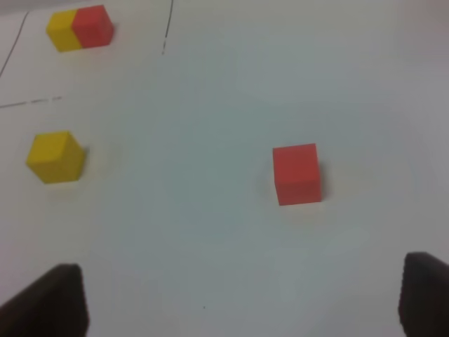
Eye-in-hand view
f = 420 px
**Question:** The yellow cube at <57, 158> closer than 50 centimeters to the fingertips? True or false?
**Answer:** True

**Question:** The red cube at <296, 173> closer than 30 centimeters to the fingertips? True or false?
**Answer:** True

